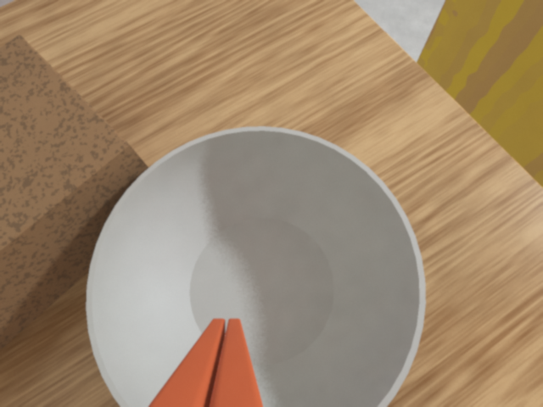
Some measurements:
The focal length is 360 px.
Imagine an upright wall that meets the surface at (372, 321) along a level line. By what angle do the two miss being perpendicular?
roughly 51°
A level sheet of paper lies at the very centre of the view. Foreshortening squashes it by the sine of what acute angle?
roughly 70°
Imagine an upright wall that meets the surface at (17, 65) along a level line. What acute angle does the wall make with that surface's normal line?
roughly 0°
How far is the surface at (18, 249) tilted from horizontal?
roughly 90°
